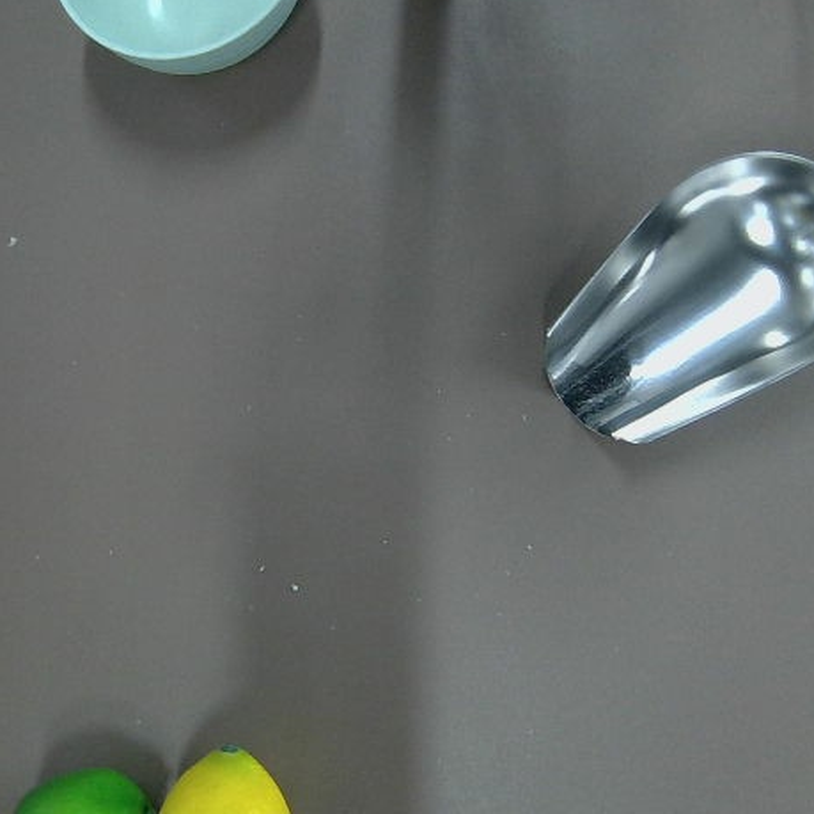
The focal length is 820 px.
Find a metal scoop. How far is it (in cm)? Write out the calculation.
Location: (740, 281)
Edges: (689, 178), (788, 374)
Span in the image = √((788 − 689)² + (374 − 178)²) = 220 px
Real span ≈ 9.8 cm
Distance from the camera = focal length × real span / span in the image = 820 × 9.8 / 220 = 36.5 cm
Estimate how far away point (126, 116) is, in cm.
45.4
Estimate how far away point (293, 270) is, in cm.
43.0
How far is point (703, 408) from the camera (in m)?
0.369
